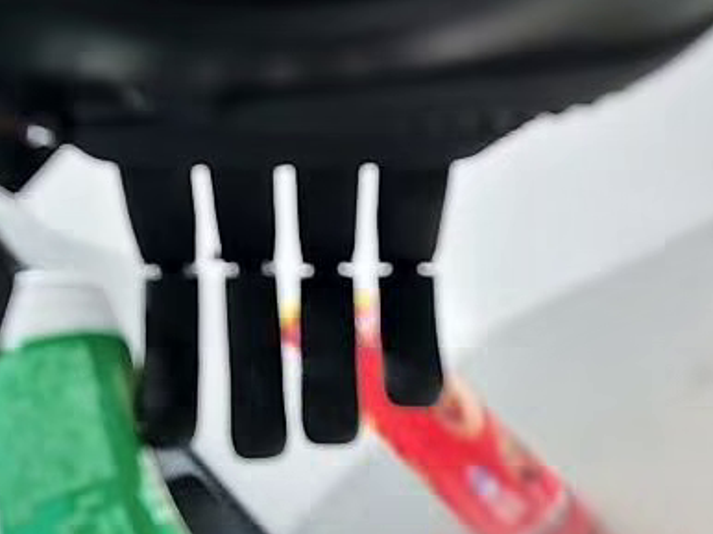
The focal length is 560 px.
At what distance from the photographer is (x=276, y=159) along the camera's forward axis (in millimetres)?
80

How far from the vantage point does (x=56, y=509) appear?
0.302ft

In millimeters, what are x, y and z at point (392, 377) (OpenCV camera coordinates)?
(8, 24, 121)

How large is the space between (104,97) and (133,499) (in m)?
0.07

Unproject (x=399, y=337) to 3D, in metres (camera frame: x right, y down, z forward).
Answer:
(0.009, 0.015, 0.122)

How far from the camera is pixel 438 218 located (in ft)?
0.39

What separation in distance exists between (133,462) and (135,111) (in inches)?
2.72

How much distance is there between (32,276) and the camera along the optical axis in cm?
12.0

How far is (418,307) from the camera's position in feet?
0.40

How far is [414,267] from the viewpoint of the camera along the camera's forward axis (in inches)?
4.83

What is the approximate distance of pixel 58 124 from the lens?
0.06 meters

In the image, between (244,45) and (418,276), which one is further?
(418,276)

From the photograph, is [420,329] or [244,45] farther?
[420,329]

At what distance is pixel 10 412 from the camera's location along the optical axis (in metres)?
0.10

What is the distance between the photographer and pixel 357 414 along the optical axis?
0.12 m

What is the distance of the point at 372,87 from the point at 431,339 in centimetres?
7.1

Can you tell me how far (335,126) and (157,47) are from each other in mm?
26

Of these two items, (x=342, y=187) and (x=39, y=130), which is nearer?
(x=39, y=130)

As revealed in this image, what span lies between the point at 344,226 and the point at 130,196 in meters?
0.04

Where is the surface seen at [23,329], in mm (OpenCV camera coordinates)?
(-66, 12, 105)
